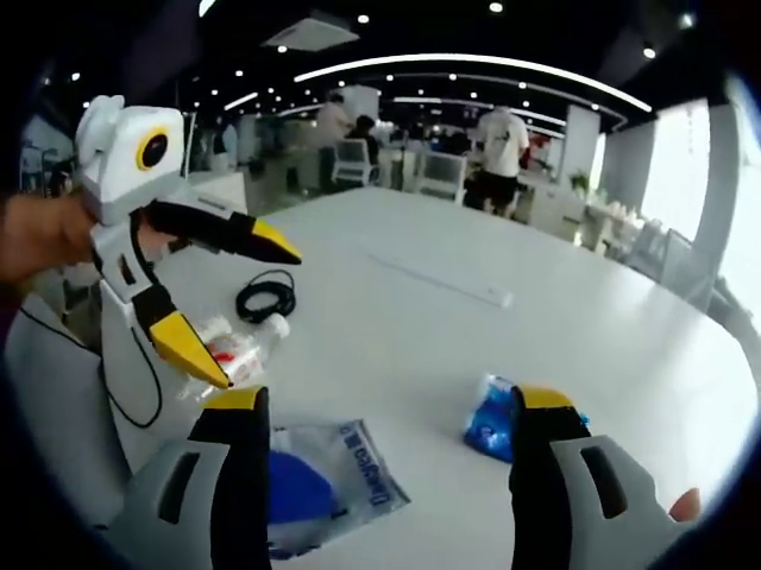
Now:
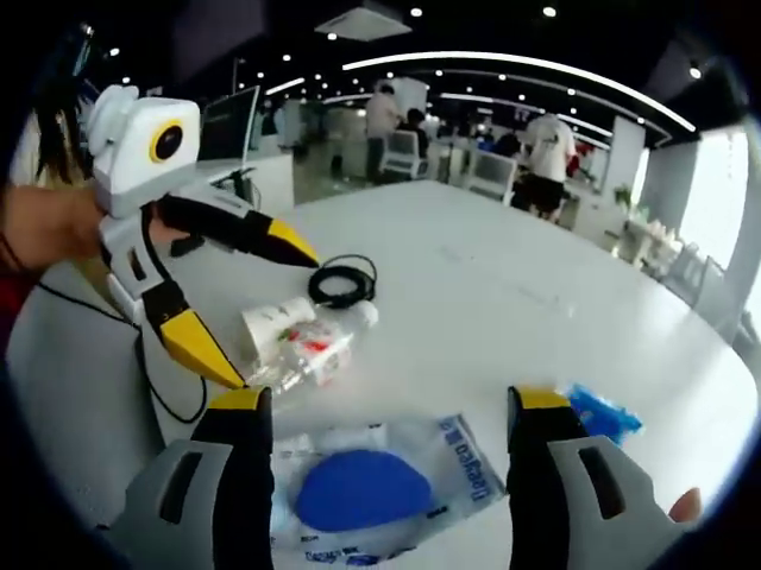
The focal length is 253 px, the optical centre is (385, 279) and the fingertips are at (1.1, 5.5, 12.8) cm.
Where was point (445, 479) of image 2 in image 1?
[345, 482]
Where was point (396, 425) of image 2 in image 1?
[299, 429]
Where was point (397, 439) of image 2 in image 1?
[300, 442]
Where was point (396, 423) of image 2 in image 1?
[299, 427]
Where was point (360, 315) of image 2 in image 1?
[272, 328]
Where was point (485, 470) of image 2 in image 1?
[383, 475]
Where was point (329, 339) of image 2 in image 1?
[238, 351]
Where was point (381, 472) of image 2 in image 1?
[286, 473]
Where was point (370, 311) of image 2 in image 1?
[281, 324]
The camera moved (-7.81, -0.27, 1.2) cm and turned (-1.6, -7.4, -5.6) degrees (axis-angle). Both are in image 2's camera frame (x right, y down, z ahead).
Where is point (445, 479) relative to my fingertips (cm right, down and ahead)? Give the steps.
Match in image 1: (345, 482)
Lens distortion: too large to triangulate
Depth by eye ~ 15.8 cm
Right of the camera ~ 5.0 cm
Down from the camera ~ 16.7 cm
From the fingertips = (right, down, depth) - fingertips = (5.0, 16.7, 15.8) - (1.1, 5.5, 12.8) = (3.9, 11.2, 3.0) cm
Between the fingers? no
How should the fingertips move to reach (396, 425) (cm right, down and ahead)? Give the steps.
Match in image 1: (299, 429)
Lens distortion: too large to triangulate
Depth by eye ~ 20.2 cm
Right of the camera ~ 1.0 cm
Down from the camera ~ 13.3 cm
From the fingertips = (right, down, depth) - fingertips = (1.0, 13.3, 20.2) - (1.1, 5.5, 12.8) = (-0.1, 7.8, 7.4) cm
Between the fingers? no
